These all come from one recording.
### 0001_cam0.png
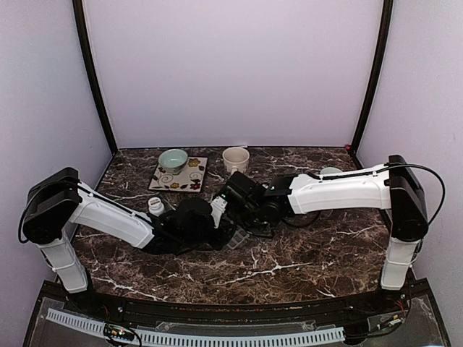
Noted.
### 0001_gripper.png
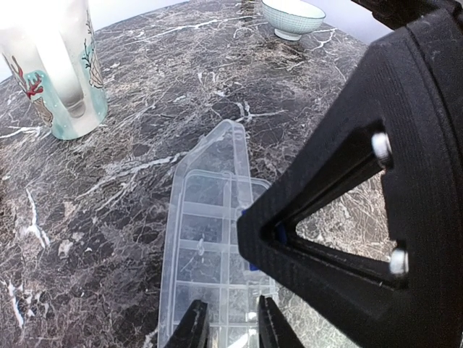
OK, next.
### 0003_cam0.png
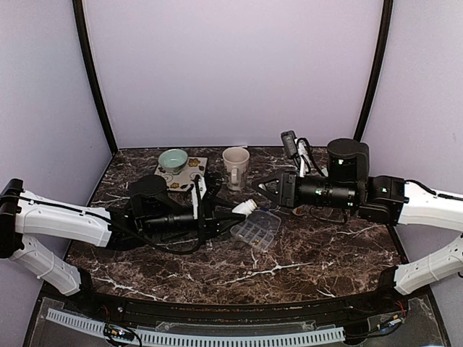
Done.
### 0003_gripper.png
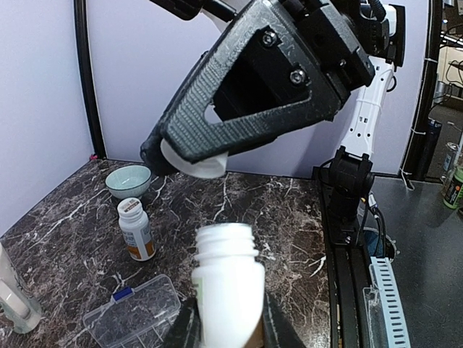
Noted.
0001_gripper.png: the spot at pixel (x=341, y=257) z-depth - 6.6 centimetres
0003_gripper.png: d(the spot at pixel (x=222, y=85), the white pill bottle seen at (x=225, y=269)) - 9.4 centimetres
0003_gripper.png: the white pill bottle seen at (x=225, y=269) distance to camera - 8.0 centimetres
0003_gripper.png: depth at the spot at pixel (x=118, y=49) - 64.9 centimetres
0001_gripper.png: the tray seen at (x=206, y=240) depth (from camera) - 17.7 centimetres
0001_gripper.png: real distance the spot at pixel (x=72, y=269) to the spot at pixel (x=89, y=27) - 20.0 centimetres
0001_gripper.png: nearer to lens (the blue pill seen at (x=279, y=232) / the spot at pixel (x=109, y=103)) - The blue pill seen at (x=279, y=232)
